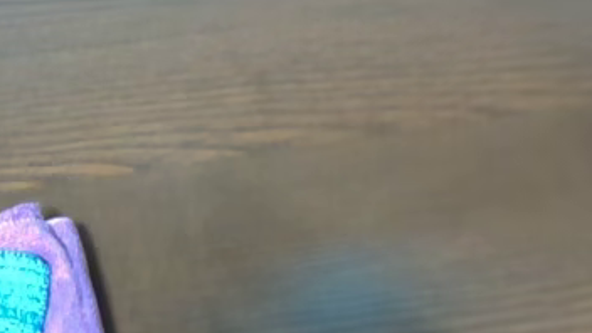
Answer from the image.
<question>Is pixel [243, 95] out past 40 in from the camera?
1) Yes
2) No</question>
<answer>2</answer>
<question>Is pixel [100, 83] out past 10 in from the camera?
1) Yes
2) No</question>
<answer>1</answer>
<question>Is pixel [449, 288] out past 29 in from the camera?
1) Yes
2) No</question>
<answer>2</answer>
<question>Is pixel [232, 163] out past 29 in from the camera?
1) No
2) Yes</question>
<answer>1</answer>
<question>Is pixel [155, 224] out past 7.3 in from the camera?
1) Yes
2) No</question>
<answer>1</answer>
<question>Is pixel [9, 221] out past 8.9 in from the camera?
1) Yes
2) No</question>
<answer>1</answer>
